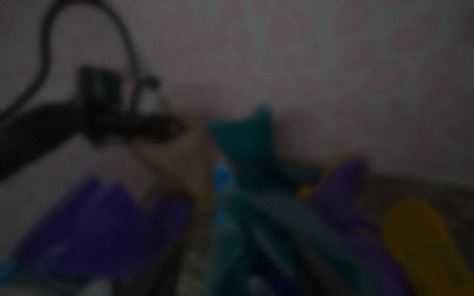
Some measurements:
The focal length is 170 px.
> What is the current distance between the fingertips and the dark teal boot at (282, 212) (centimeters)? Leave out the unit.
10.4
